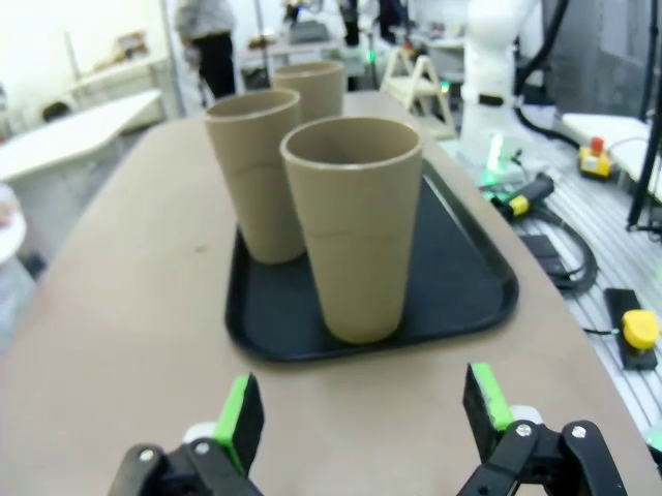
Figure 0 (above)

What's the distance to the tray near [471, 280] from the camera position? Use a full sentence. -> The tray near [471, 280] has a depth from the camera of 13.4 inches.
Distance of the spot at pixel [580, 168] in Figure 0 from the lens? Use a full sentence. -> Measured from the camera, the spot at pixel [580, 168] in Figure 0 is 30.9 inches away.
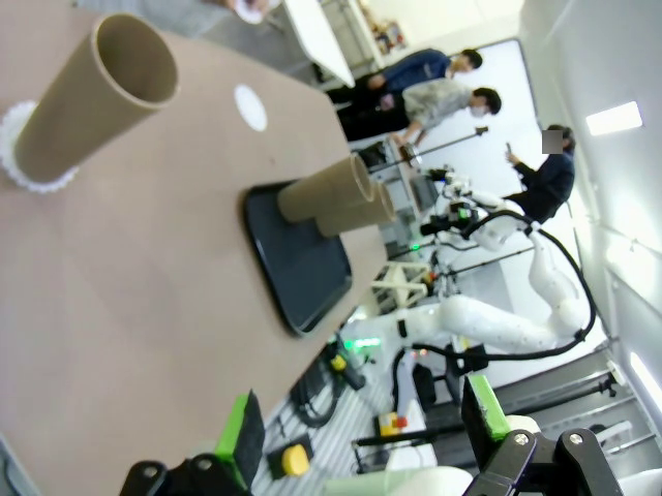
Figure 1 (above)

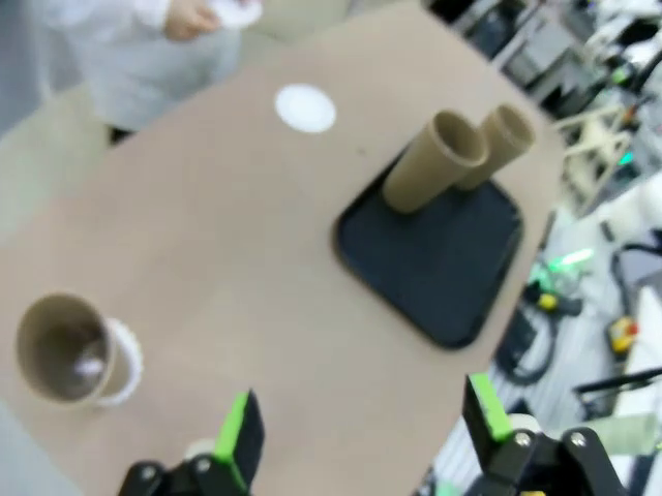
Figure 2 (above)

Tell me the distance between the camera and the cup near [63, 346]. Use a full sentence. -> The scene depth at the cup near [63, 346] is 11.8 inches.
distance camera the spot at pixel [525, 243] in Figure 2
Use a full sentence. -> The distance from the camera to the spot at pixel [525, 243] in Figure 2 is 25.1 inches.
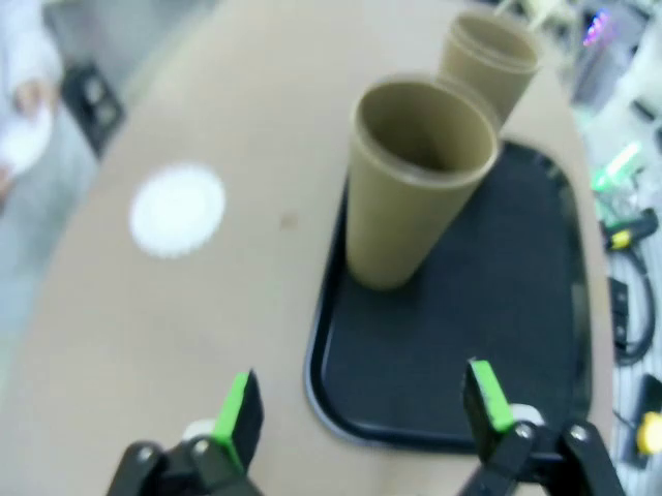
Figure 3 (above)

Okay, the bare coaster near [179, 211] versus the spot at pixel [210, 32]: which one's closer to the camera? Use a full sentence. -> Weighing the bare coaster near [179, 211] against the spot at pixel [210, 32] for camera distance, the nearer is the bare coaster near [179, 211].
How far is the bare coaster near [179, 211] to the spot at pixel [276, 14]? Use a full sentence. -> The vector from the bare coaster near [179, 211] to the spot at pixel [276, 14] has a length of 15.5 inches.
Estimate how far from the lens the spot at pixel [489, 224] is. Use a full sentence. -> The spot at pixel [489, 224] sits 14.3 inches from the camera.
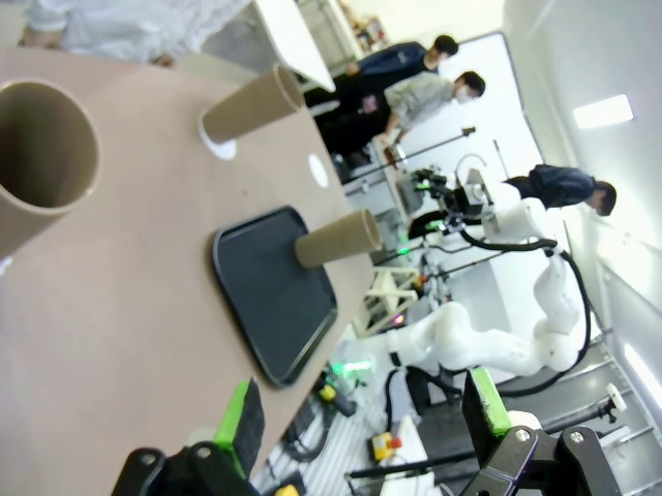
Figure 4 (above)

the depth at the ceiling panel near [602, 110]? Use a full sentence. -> The camera sees the ceiling panel near [602, 110] at a depth of 82.7 inches.
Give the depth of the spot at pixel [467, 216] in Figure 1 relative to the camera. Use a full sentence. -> Looking through the camera, the spot at pixel [467, 216] in Figure 1 is about 42.6 inches away.
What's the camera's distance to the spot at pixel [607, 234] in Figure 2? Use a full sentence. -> The estimated depth of the spot at pixel [607, 234] in Figure 2 from the camera is 29.2 inches.
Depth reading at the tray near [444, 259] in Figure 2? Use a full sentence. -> Measured from the camera, the tray near [444, 259] in Figure 2 is 21.9 inches away.
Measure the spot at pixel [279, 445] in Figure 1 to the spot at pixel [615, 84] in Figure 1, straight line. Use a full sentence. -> A string stretched from the spot at pixel [279, 445] in Figure 1 to the spot at pixel [615, 84] in Figure 1 would measure 115.7 inches.
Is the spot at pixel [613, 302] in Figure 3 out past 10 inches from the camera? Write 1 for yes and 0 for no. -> 1
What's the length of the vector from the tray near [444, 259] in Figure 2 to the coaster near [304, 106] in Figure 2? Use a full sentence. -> The distance of the tray near [444, 259] in Figure 2 from the coaster near [304, 106] in Figure 2 is about 12.7 inches.
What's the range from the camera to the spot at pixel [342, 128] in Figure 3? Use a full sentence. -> Along the camera's viewing axis, the spot at pixel [342, 128] in Figure 3 is 16.2 inches out.
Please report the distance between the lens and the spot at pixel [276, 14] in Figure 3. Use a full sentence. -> Measured from the camera, the spot at pixel [276, 14] in Figure 3 is 20.8 inches away.
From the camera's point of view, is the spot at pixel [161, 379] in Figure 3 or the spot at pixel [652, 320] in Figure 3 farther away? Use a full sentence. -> Of the spot at pixel [652, 320] in Figure 3 and the spot at pixel [161, 379] in Figure 3, the camera is farther from the spot at pixel [652, 320] in Figure 3.
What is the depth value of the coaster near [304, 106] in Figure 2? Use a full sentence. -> The scene depth at the coaster near [304, 106] in Figure 2 is 22.5 inches.
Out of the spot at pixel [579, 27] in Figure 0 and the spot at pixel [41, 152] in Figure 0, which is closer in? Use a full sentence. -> Between the spot at pixel [41, 152] in Figure 0 and the spot at pixel [579, 27] in Figure 0, the nearer to the camera turns out to be the spot at pixel [41, 152] in Figure 0.
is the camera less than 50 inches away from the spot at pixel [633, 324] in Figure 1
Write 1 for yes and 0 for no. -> 0
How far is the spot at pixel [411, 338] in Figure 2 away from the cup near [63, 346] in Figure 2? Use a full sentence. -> Between the spot at pixel [411, 338] in Figure 2 and the cup near [63, 346] in Figure 2, the distance is 16.5 inches.
